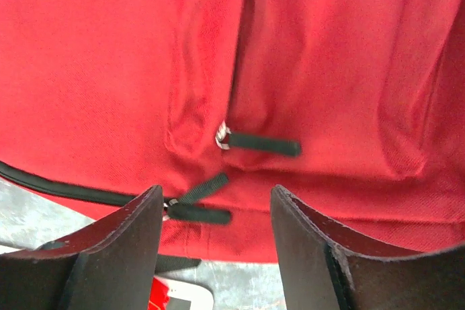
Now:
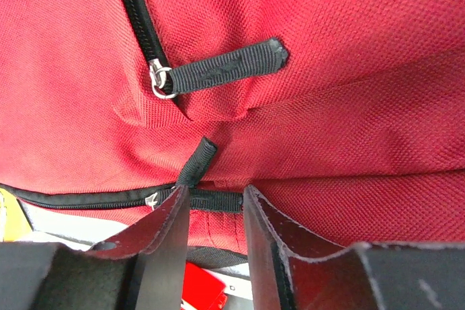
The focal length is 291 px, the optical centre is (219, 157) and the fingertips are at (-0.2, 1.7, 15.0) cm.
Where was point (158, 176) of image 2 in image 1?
[167, 189]
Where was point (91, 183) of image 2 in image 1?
[105, 182]
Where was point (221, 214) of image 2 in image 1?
[200, 226]
